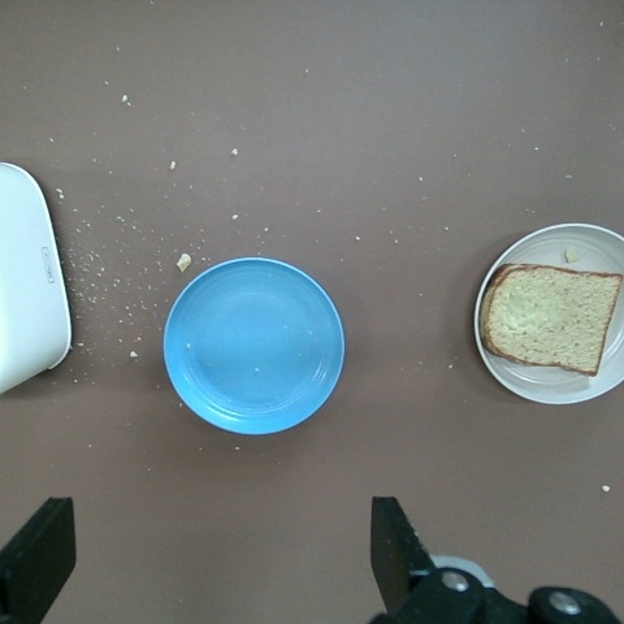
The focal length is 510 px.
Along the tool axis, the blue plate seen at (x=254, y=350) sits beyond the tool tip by 16.0 in.
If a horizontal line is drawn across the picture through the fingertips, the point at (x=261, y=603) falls below it.
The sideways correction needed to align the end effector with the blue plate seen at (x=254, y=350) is 0.3 in to the right.
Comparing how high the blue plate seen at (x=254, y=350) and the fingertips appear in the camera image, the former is higher.
